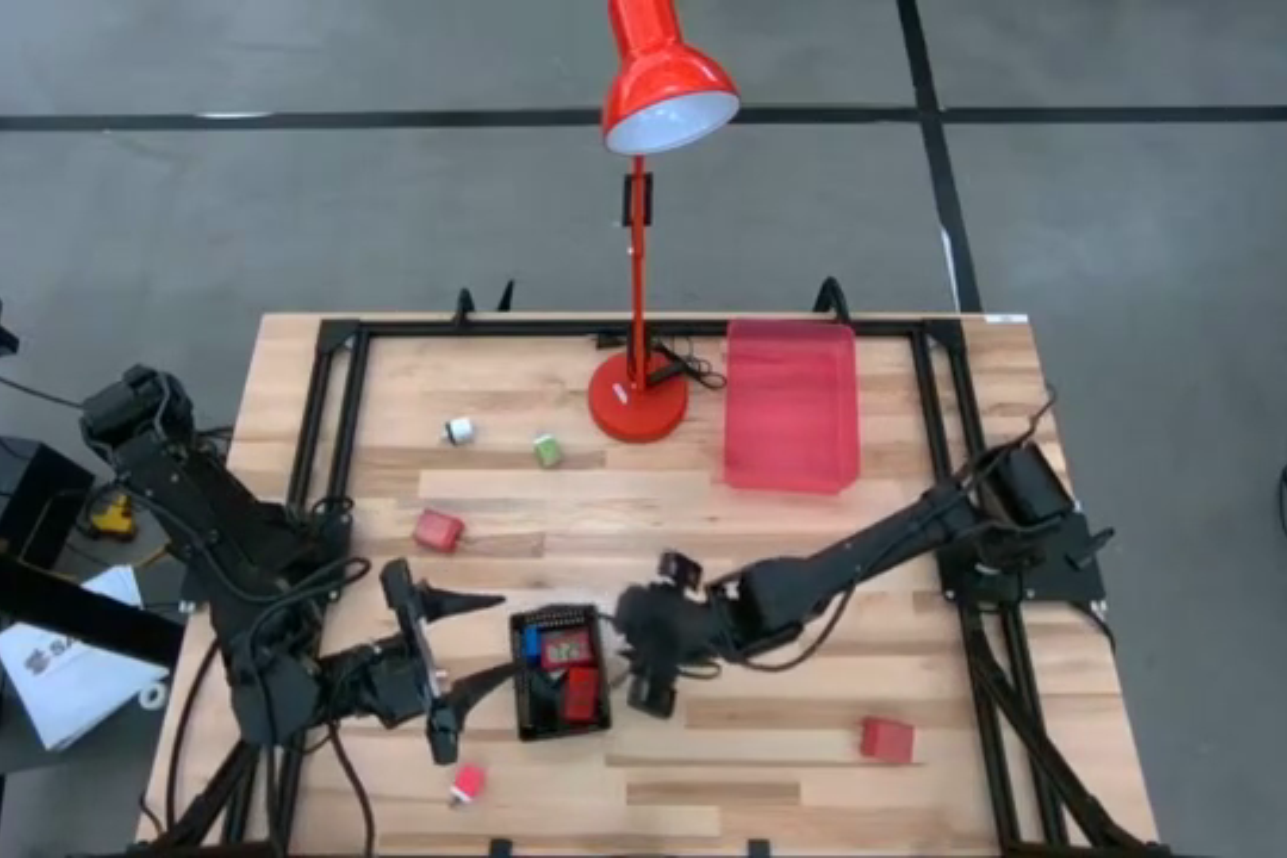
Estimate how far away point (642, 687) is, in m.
0.803
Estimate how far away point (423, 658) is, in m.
0.673
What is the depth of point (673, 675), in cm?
84.1
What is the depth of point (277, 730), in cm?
55.4
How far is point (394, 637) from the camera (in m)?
0.664
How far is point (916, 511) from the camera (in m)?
0.664
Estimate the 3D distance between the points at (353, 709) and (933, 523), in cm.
51.7
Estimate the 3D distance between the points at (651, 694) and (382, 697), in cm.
31.3
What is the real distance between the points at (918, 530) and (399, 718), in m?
0.458
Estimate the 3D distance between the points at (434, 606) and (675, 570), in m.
0.307
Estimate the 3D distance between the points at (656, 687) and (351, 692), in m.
0.318
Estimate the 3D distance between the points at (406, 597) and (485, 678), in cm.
11.1
